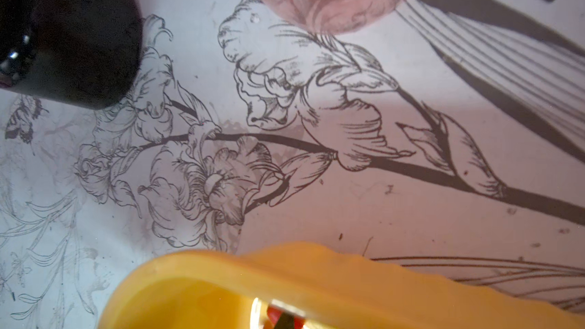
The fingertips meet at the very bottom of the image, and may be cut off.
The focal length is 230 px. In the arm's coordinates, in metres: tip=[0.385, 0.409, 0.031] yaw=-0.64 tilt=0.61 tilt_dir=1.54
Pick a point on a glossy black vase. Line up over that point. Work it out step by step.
Glossy black vase: at (69, 32)
Where the gripper would land: (337, 302)
Error right in the image ≈ -0.148 m
Error up in the image ≈ 0.134 m
Image right, in the arm's axes = (cos(yaw), sin(yaw)) = (cos(-0.64), sin(-0.64)) = (0.802, -0.597)
Image up, in the arm's axes = (-sin(yaw), cos(yaw)) = (0.597, 0.802)
Move = error right × image right + error up × image up = -0.148 × (0.802, -0.597) + 0.134 × (0.597, 0.802) = (-0.039, 0.196) m
Target = tip + move = (0.385, 0.409) + (-0.039, 0.196) = (0.346, 0.605) m
Distance to move = √((-0.039)² + 0.196²) = 0.200 m
Already lined up (within 0.02 m)? 0.200 ≥ 0.02, so no
